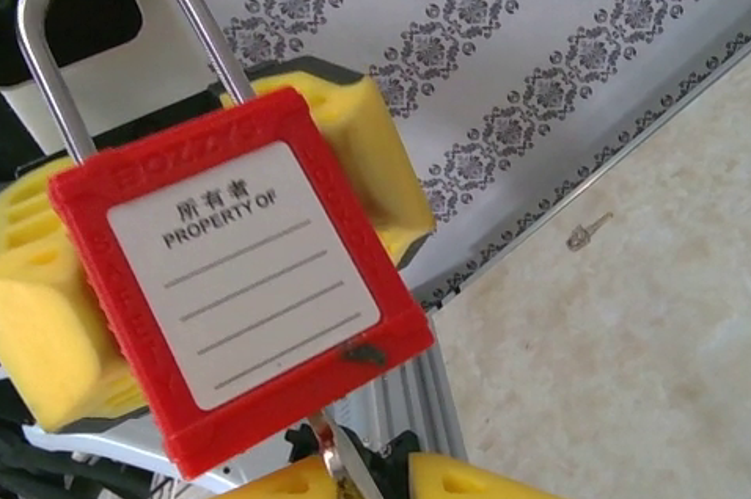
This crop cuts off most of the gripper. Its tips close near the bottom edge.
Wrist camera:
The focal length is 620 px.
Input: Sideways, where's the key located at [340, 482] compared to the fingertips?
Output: left: 0.5cm
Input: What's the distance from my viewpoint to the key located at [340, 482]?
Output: about 8.1cm
